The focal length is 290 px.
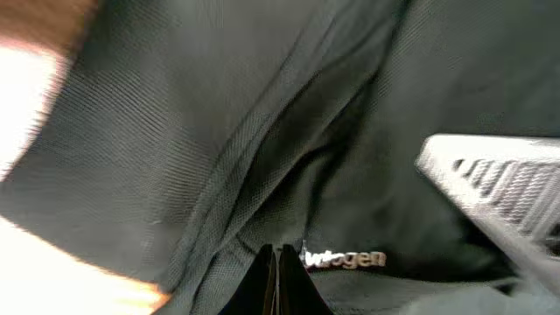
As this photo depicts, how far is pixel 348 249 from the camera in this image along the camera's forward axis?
5.29 inches

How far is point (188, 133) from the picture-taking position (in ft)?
0.327

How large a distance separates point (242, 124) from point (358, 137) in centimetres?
4.8

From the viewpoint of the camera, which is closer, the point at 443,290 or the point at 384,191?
the point at 384,191

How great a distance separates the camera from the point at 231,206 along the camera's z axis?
0.367ft

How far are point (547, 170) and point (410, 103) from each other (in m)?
0.059

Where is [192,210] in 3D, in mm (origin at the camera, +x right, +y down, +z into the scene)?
(-34, 20, 110)

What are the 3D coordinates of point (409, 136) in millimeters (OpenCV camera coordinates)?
(56, -9, 124)

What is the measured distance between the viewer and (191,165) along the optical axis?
0.104 meters

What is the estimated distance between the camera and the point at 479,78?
4.84 inches

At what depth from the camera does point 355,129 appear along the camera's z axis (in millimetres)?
118

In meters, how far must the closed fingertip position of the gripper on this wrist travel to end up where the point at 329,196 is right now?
0.039

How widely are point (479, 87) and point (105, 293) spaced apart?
183mm

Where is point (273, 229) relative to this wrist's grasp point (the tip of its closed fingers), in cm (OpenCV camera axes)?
(-0.2, -0.4, 2.4)

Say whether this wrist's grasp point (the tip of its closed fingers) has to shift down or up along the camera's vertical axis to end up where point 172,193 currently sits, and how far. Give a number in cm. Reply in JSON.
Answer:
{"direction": "up", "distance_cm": 2.1}

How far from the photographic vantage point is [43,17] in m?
0.078

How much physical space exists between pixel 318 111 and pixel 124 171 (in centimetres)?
7.3

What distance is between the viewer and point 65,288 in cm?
11.1

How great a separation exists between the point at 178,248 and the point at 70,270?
4.1cm

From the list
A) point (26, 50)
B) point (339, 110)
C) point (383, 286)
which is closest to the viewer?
point (26, 50)

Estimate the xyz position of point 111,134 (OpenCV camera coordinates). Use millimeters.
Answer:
(-55, -8, 92)

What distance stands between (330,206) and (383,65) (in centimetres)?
6.2

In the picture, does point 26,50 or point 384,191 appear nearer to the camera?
point 26,50

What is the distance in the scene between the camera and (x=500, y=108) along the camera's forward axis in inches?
5.06

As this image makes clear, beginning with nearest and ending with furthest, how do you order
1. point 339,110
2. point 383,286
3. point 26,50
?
point 26,50, point 339,110, point 383,286

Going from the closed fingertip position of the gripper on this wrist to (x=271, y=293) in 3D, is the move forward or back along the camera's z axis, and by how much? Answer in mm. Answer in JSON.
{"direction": "back", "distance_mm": 26}

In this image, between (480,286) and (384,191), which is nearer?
(384,191)
